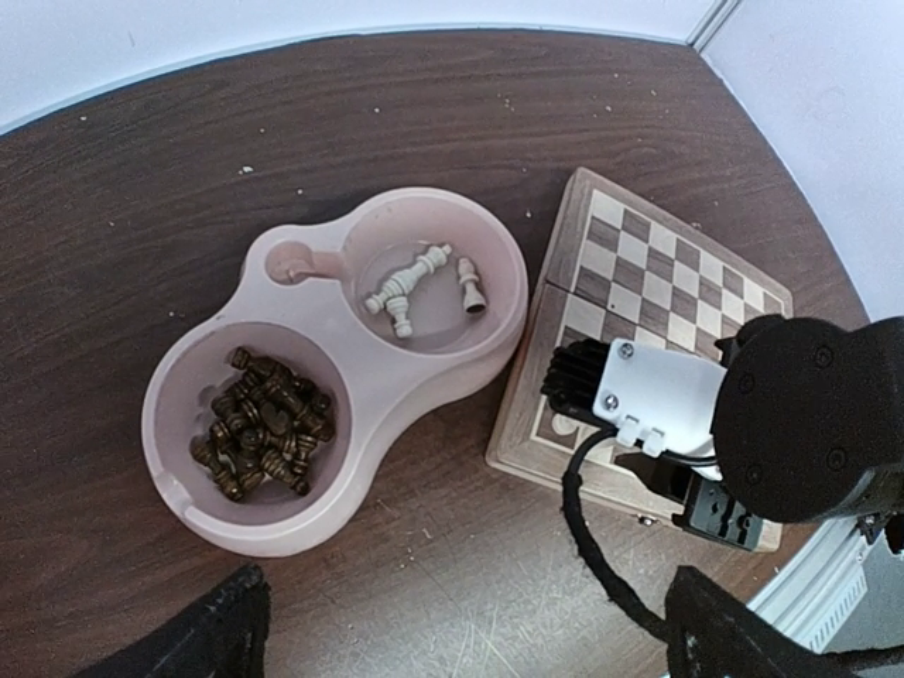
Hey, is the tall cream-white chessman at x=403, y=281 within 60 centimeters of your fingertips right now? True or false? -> true
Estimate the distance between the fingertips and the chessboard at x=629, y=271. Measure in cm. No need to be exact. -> about 35 centimeters
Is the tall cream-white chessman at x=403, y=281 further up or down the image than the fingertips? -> up
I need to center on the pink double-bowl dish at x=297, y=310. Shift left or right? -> left
